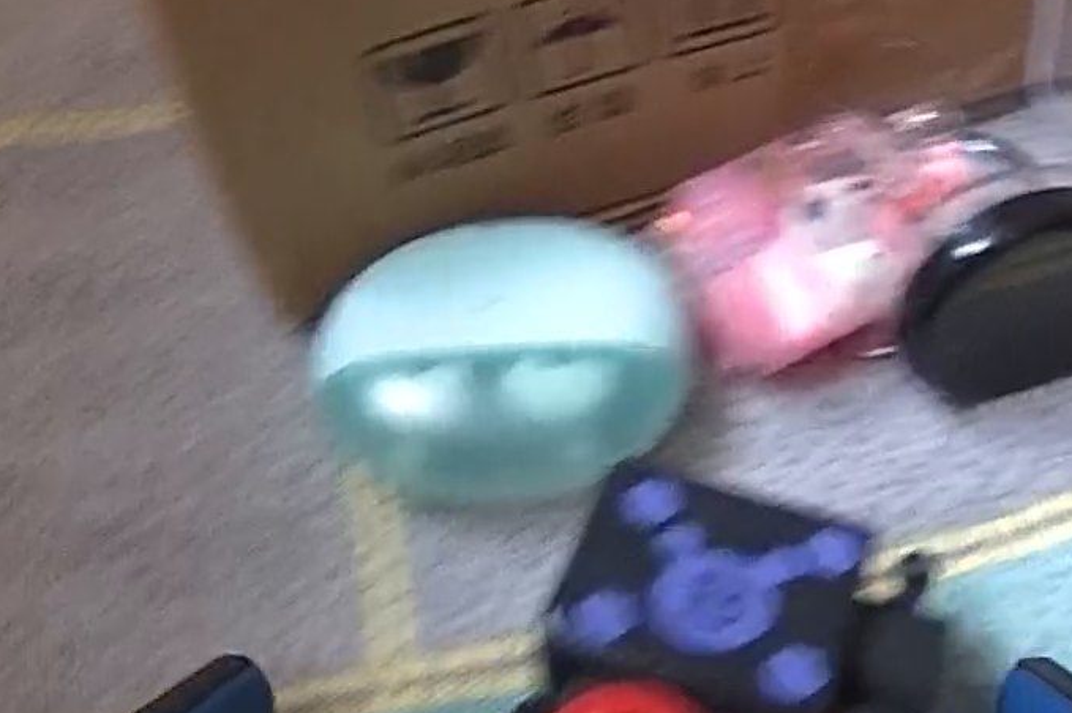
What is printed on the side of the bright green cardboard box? The cardboard box is brown, not bright green, and it has dark symbols and lettering printed on its side.
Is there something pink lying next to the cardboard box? Yes, a pink and white item with shiny, clear-looking parts is lying beside it.
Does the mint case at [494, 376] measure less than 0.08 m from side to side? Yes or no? Yes.
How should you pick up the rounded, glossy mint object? Grip it gently around opposite sides with even pressure, since its smooth curved surface could slip.
